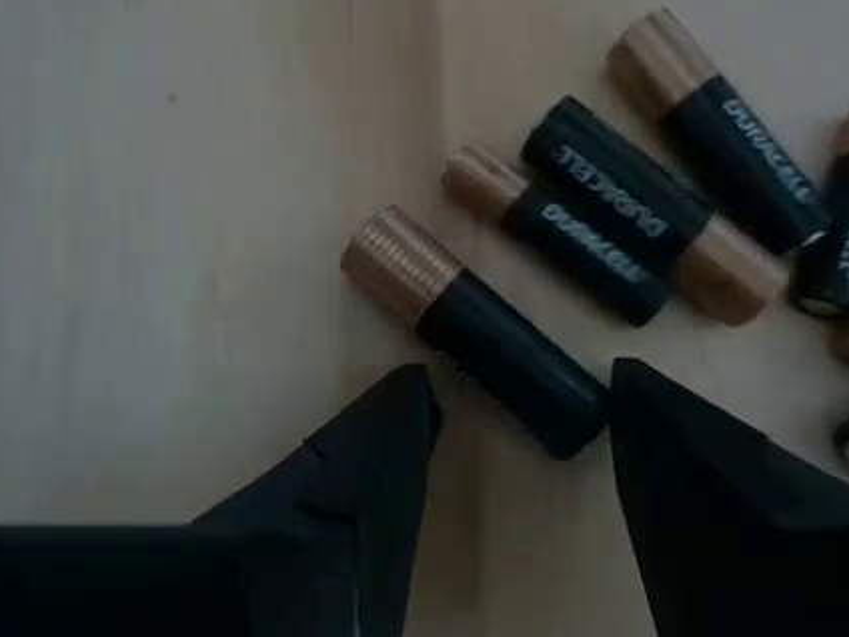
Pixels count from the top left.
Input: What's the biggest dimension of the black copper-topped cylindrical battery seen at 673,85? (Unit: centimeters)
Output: 4.8 cm.
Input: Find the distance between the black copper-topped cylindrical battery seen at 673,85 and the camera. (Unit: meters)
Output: 0.114 m.
